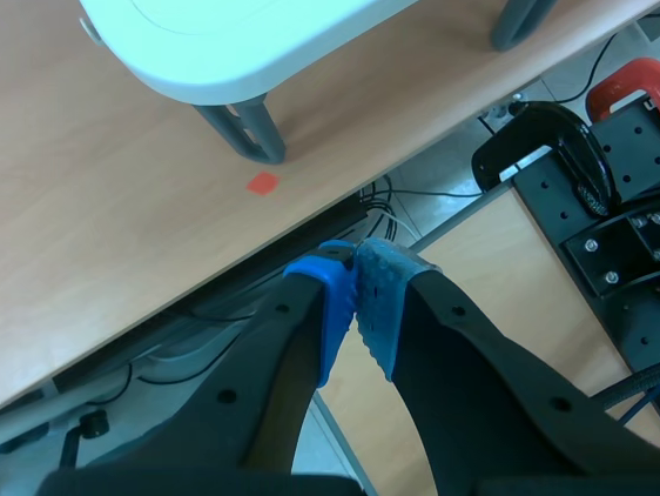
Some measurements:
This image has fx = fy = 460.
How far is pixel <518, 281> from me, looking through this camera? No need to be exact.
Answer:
40 centimeters
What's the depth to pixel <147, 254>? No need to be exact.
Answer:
43 centimeters
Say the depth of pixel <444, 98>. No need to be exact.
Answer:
43 centimeters
